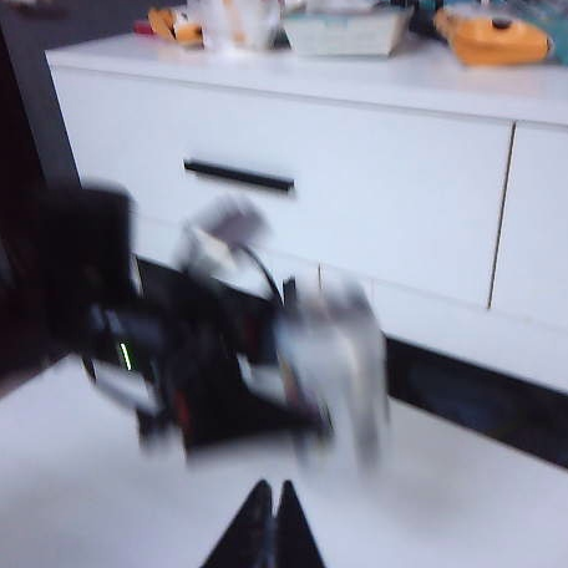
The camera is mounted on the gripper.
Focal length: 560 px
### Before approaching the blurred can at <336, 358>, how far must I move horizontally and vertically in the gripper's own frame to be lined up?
right 1.2cm and down 13.6cm

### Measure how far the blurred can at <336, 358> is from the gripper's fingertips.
23.5cm

